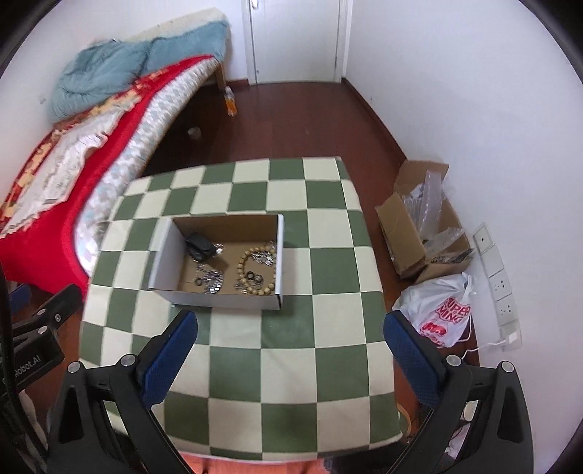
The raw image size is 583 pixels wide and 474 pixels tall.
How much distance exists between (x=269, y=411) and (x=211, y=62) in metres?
1.893

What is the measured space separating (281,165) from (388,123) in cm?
115.7

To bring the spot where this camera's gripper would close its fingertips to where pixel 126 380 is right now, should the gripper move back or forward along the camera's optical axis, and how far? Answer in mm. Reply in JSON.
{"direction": "back", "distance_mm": 78}

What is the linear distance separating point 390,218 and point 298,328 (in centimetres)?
64.4

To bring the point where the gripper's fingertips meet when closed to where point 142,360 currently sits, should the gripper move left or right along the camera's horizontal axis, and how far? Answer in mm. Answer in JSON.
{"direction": "left", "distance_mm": 57}

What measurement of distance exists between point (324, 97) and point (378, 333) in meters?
1.951

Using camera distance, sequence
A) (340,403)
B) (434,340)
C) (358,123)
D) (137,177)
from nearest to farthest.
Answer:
(340,403) → (137,177) → (434,340) → (358,123)

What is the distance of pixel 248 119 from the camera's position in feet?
4.601

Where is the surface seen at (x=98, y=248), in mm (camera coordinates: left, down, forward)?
(451, 3, 385)

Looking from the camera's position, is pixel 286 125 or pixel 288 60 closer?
pixel 286 125

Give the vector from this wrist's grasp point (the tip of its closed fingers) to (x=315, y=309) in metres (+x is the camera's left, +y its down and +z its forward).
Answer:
(-0.037, 0.055, 0.191)

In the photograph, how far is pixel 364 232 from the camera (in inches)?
15.23

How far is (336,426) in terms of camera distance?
23.2cm

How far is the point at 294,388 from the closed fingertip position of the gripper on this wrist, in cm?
20.5

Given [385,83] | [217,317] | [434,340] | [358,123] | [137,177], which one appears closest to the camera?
[217,317]

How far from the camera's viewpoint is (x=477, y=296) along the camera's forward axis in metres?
0.601

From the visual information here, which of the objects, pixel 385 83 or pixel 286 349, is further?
pixel 385 83

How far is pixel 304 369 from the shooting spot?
277 millimetres

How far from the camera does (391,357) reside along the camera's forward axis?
0.920ft

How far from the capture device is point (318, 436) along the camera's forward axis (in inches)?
8.85

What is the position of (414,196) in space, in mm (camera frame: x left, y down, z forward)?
(-521, -213, 818)

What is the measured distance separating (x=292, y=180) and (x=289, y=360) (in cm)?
33.8

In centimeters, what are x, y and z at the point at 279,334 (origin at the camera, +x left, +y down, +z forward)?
(1.5, 12.3, 30.3)

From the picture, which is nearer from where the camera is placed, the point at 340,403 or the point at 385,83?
the point at 340,403

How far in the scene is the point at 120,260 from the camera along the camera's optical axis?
360 mm

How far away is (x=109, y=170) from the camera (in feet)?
1.587

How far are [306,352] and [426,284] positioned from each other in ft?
1.893
